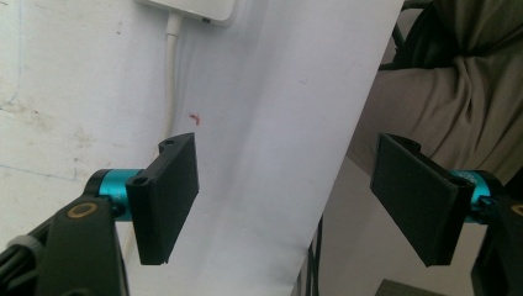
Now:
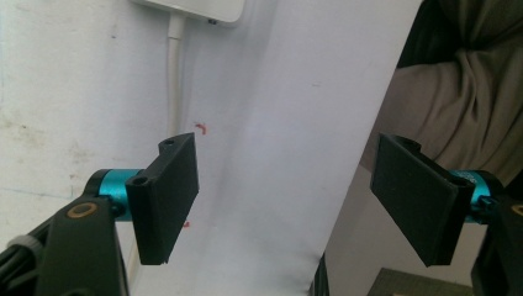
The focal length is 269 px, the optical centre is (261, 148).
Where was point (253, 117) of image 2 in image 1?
[243, 110]
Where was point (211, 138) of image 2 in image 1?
[204, 129]
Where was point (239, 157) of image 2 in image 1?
[230, 147]
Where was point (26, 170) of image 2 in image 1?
[36, 152]
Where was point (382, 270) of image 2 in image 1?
[384, 282]
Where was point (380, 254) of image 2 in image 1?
[383, 264]
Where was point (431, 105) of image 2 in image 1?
[425, 108]
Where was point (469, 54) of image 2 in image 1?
[466, 60]
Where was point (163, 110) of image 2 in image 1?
[161, 101]
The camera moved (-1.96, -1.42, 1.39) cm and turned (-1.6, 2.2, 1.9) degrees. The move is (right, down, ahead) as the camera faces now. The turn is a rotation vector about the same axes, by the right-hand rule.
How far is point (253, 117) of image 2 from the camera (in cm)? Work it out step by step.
In image 1: (243, 110)
Lens distortion: small
Corrected for the turn = (243, 110) rotated by (1.6, -2.2, -1.9) degrees = (231, 103)
Shift in x = 231 - 253 = -22 px
Pixels from centre = 231 - 261 = -30 px
Depth = (focal length × move right - pixels from centre × move ahead) / shift = (269 × (-1.96) - (-30) × 1.39) / (-22) = (-527.24 - (-41.7)) / (-22) = -485.54 / (-22) = 22.1 cm
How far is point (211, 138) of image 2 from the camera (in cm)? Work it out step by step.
In image 1: (204, 129)
Lens distortion: small
Corrected for the turn = (204, 129) rotated by (1.6, -2.2, -1.9) degrees = (192, 123)
Shift in x = 192 - 211 = -19 px
Pixels from centre = 192 - 261 = -69 px
Depth = (focal length × move right - pixels from centre × move ahead) / shift = (269 × (-1.96) - (-69) × 1.39) / (-19) = (-527.24 - (-95.91)) / (-19) = -431.33 / (-19) = 22.7 cm
